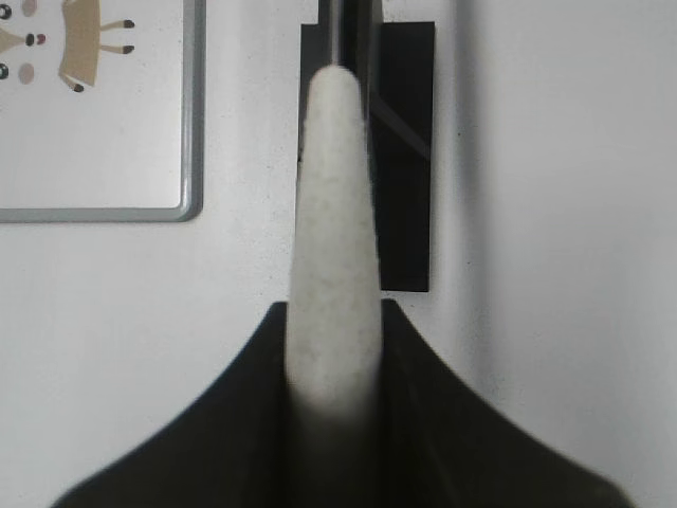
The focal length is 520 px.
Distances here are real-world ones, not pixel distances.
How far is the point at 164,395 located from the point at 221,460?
278mm

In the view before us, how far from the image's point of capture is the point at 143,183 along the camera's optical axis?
317mm

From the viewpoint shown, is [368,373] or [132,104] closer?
[368,373]

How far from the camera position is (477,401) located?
78mm

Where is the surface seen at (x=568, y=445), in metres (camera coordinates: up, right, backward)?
(-0.118, 0.127, -0.293)

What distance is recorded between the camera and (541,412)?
0.966 feet

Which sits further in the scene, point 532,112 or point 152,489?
point 532,112

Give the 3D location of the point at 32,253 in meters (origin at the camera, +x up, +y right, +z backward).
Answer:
(-0.012, -0.193, -0.328)

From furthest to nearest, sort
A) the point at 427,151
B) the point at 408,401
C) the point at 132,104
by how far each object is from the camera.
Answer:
the point at 132,104 → the point at 427,151 → the point at 408,401

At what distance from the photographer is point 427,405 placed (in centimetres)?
7.6

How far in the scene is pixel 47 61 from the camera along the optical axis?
0.326 metres

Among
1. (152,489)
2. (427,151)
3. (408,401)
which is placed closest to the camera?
(152,489)

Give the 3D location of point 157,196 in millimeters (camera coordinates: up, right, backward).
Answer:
(23, -111, -316)

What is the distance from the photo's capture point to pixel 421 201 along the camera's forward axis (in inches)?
11.84

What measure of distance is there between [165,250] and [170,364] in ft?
0.228

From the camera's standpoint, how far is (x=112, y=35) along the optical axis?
0.322m

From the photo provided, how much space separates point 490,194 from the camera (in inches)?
11.80

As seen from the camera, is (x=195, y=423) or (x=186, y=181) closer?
(x=195, y=423)

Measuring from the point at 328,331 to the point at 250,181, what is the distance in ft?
0.768

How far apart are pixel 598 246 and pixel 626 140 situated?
61mm

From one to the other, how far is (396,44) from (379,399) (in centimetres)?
25.4

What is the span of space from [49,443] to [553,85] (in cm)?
37.1

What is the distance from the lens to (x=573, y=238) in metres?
0.294
